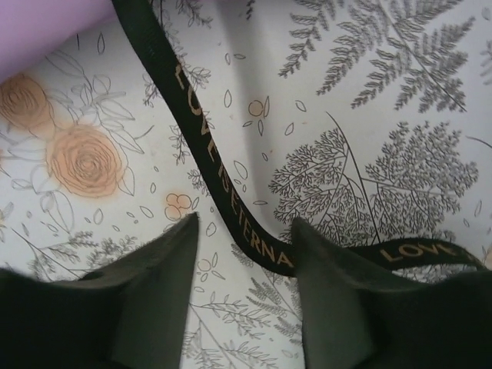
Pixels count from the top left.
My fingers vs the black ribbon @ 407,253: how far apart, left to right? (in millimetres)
88 mm to the right.
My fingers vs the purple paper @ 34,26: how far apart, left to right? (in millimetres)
66 mm to the left.
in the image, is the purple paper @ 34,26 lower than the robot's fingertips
No.
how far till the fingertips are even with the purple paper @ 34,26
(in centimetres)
About 1.8 cm.
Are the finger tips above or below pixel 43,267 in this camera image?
Above.
